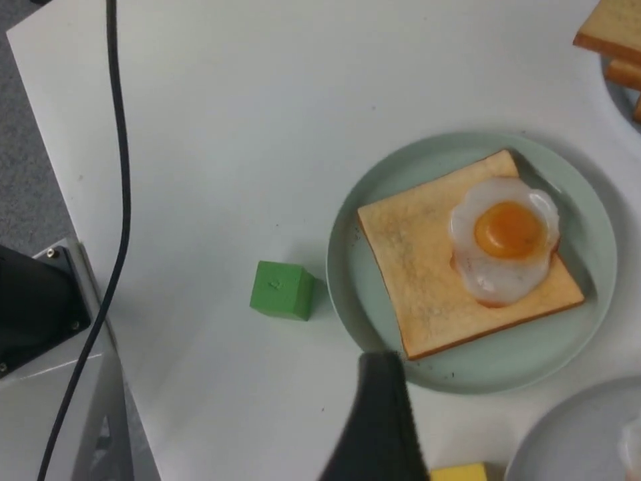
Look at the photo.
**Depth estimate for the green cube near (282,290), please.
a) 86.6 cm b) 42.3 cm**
b

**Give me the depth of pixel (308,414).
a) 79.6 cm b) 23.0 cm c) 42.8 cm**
c

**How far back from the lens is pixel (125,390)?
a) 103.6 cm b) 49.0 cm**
b

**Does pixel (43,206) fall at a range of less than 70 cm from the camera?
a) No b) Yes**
a

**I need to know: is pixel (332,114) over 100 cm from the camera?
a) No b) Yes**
a

